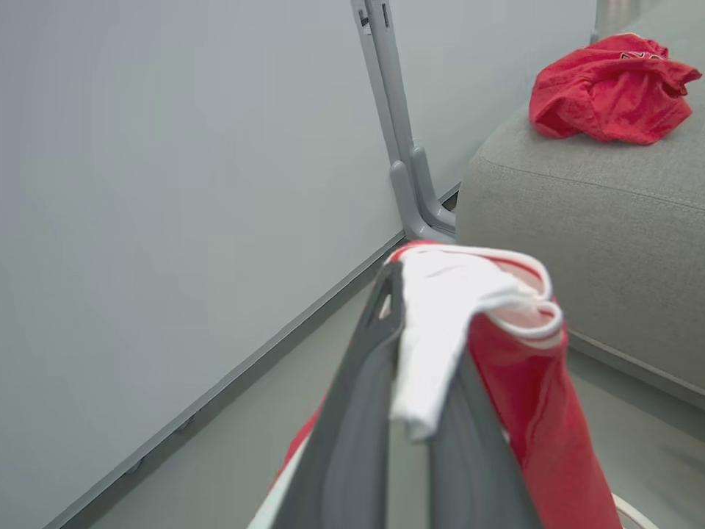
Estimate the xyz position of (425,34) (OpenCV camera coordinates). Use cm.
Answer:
(13.7, -43.7, 64.9)

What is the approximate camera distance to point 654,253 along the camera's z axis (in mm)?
320

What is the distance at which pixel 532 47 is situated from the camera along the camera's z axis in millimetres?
885

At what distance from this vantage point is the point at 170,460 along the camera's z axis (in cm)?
63.1

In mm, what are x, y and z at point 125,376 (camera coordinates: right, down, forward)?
(-309, 153, 524)

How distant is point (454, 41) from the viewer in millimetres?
698

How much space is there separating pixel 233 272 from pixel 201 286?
0.050m

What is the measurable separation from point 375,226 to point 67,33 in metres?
0.523

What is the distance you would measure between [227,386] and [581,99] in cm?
72.2

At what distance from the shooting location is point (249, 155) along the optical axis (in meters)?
0.525

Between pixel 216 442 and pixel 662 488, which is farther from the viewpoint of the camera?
pixel 216 442

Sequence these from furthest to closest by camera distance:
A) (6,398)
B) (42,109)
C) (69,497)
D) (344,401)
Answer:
(69,497)
(6,398)
(42,109)
(344,401)

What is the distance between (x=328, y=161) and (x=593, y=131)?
395 mm

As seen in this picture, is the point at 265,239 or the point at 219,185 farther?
the point at 265,239

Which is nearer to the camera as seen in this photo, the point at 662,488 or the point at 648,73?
the point at 648,73

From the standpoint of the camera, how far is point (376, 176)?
692 millimetres

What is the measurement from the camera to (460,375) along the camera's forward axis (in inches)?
2.71

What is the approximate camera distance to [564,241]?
1.274 feet

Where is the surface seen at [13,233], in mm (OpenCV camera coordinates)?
(-350, -32, 395)

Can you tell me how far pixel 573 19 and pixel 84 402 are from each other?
1.449 metres

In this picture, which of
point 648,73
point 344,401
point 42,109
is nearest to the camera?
point 344,401

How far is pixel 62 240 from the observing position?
0.425 metres

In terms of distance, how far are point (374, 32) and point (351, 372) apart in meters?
0.662
